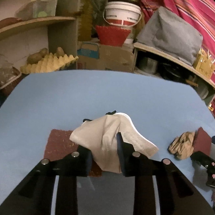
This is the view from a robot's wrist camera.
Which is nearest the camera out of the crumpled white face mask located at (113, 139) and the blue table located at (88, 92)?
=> the crumpled white face mask
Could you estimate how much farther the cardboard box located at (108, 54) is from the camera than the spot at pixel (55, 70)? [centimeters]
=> 10.0 cm
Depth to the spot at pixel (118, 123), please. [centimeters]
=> 12.9 cm
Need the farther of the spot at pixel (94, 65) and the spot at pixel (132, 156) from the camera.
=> the spot at pixel (94, 65)
